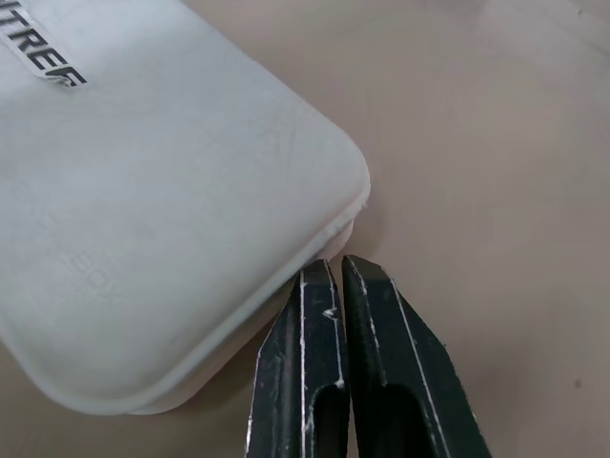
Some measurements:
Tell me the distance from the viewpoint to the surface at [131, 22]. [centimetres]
The surface at [131, 22] sits about 11.6 centimetres away.

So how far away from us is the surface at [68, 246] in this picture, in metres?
The surface at [68, 246] sits about 0.081 metres away.

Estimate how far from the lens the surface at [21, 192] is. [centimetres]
Estimated at 8.7 centimetres.

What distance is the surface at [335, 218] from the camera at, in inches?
Close to 3.6 inches.

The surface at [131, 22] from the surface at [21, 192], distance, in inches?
2.5 inches or so.

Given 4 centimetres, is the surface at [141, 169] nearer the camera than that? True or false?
False

